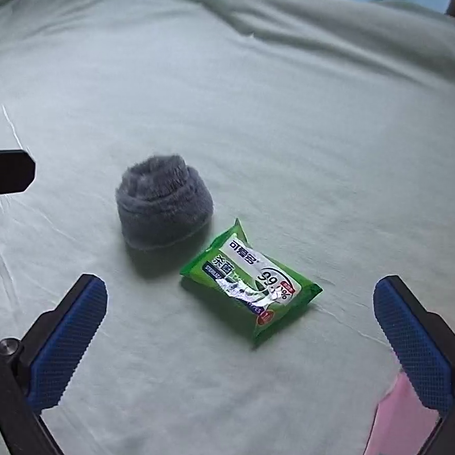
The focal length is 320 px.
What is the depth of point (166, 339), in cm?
25.8
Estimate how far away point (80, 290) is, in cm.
9.3
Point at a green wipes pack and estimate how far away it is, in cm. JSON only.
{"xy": [264, 286], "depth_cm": 24.5}
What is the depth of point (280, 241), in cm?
29.8
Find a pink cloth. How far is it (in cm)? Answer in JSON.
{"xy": [405, 423], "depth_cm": 16.3}
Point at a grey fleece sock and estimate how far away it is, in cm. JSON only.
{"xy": [164, 202], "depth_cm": 25.7}
